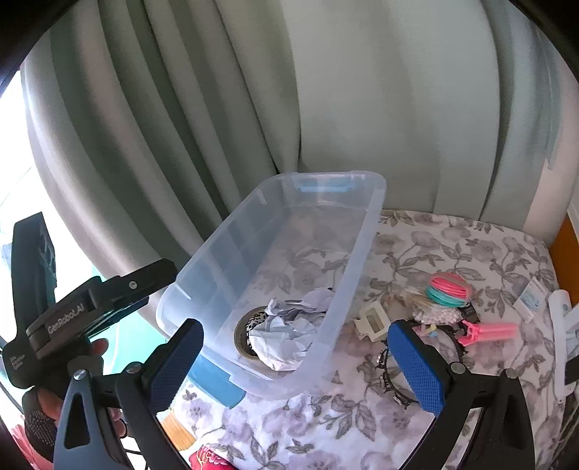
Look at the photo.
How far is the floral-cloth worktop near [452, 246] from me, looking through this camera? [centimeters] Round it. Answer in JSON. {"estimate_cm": 34}
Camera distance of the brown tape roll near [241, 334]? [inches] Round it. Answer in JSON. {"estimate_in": 12}
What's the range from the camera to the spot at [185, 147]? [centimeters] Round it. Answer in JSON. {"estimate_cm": 30}
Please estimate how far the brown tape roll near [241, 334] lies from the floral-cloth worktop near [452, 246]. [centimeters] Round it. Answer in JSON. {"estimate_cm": 39}
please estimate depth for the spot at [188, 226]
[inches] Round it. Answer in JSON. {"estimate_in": 13}
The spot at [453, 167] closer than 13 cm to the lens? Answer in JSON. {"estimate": false}
